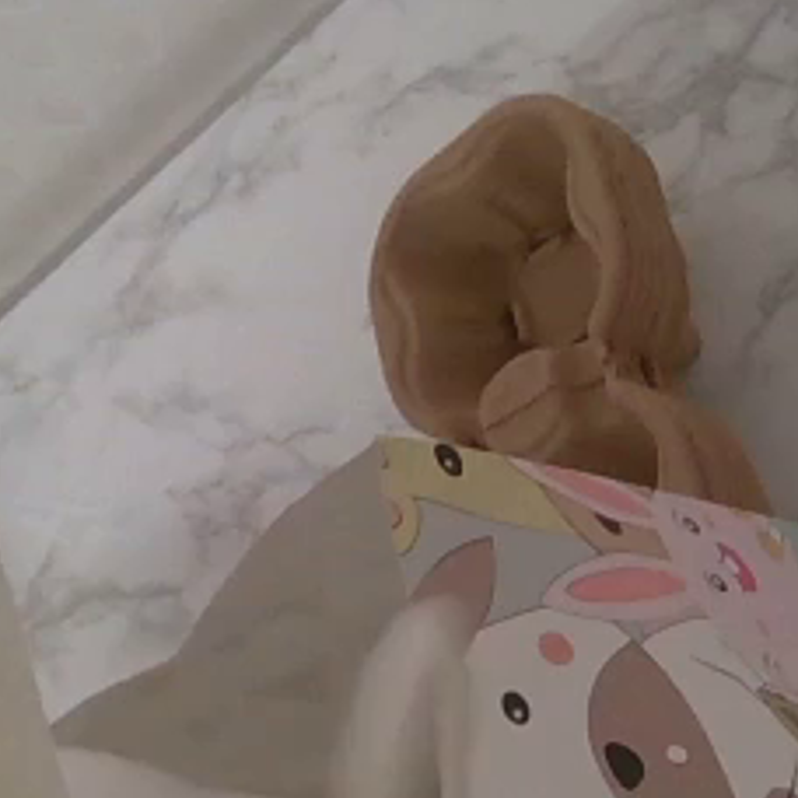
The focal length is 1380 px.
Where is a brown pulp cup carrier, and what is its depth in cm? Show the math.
Location: (530, 281)
Edge pixels: (389, 388), (687, 287)
Apparent span = sqrt((687 - 389)**2 + (388 - 287)**2) = 315 px
True span ~ 10.7 cm
Depth = focal length * true span / apparent span = 1380 * 10.7 / 315 = 46.9 cm
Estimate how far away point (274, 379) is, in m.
0.65
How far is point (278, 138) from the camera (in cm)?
68.1
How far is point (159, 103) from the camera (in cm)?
73.9
